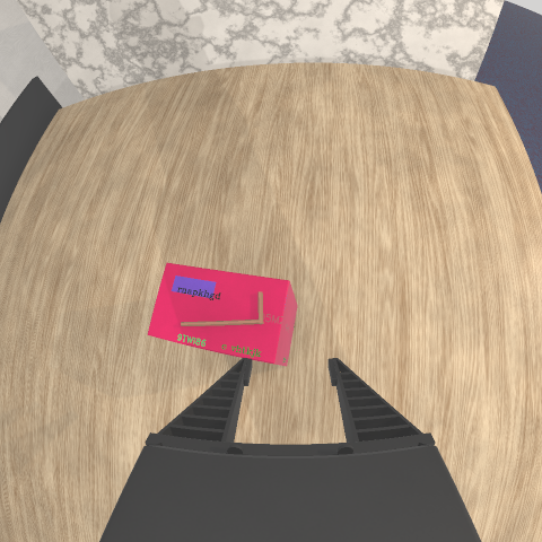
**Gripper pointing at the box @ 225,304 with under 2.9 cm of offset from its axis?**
No.

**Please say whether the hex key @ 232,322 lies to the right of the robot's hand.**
No.

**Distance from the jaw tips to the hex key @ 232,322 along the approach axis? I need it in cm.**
It's 4.7 cm.

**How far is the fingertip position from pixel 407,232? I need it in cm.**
It measures 20.7 cm.

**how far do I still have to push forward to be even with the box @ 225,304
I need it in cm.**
5.7 cm from the fingertips.

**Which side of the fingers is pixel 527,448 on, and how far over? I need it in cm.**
24.4 cm to the right or so.

